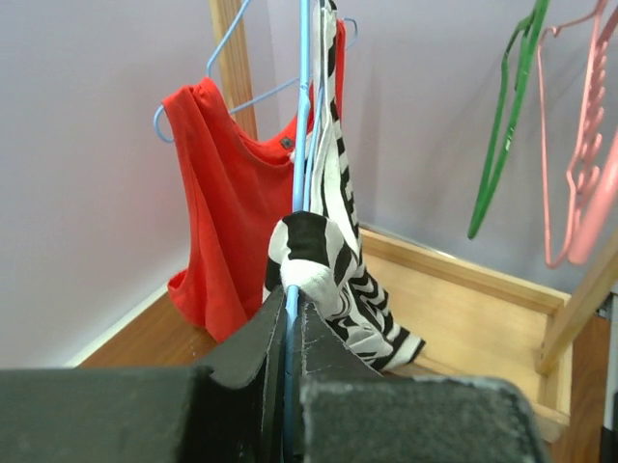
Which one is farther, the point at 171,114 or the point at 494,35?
the point at 494,35

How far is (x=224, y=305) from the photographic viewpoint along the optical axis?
52.2 centimetres

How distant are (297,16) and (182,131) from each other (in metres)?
0.482

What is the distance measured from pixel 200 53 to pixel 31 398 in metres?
0.722

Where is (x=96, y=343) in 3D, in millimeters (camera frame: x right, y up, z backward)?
(-373, -186, -634)

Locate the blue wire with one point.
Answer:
(304,116)

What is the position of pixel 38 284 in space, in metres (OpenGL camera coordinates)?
(-0.407, -0.073, -0.546)

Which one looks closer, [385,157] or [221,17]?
[221,17]

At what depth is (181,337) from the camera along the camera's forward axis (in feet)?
2.089

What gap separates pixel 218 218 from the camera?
46.1 cm

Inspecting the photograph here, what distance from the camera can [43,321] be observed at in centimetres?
57.1

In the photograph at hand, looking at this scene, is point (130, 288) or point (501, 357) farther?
point (130, 288)

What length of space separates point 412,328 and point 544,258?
0.302 meters

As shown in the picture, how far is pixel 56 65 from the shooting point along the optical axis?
47.5 centimetres

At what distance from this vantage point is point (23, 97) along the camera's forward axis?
45.7 cm

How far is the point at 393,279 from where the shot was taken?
0.714m

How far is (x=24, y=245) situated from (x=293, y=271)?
21.62 inches

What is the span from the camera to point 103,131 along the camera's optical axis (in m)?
0.554
